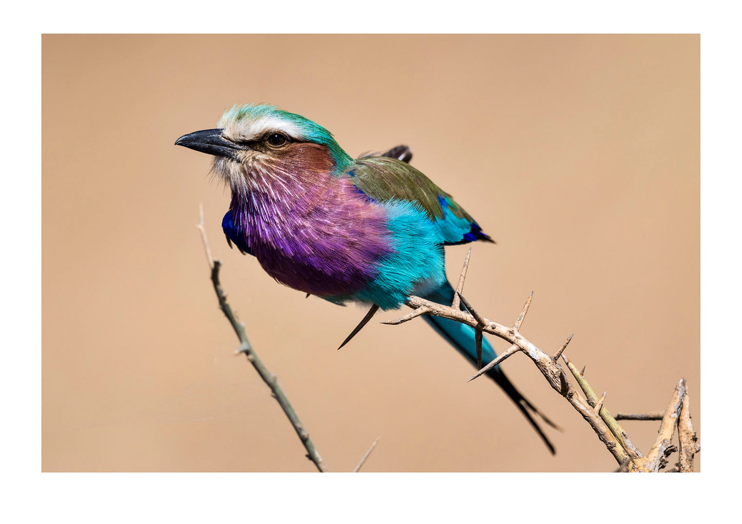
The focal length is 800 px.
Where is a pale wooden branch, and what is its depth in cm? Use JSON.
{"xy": [561, 380], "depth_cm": 39.6}
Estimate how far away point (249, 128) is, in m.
0.47
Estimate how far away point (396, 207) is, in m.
0.50
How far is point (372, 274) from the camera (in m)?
0.48
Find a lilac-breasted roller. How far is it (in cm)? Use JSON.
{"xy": [341, 220], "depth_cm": 47.3}
